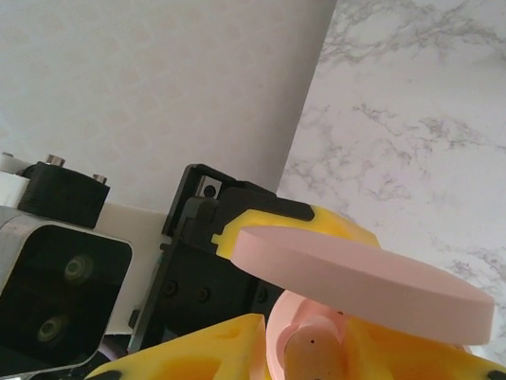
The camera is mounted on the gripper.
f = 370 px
[INFO] gap fingertips the matching pink earbud at [311, 376]: 1.3 cm.
